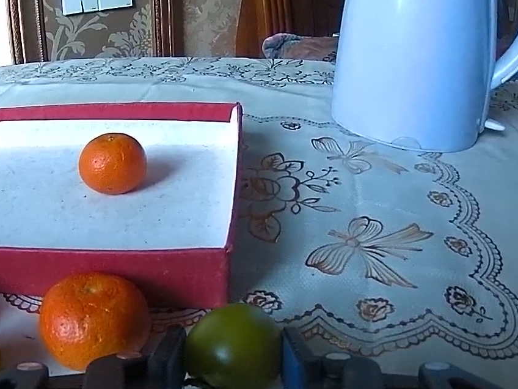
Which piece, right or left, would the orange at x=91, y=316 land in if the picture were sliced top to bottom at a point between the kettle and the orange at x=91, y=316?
Left
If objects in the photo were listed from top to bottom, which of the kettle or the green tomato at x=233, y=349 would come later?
The green tomato
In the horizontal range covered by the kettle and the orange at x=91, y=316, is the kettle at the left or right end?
Right
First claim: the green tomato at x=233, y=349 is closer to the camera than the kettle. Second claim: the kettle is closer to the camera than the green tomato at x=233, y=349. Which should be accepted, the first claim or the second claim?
The first claim
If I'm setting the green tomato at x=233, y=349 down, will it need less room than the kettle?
Yes
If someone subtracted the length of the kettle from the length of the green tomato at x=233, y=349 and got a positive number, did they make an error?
Yes
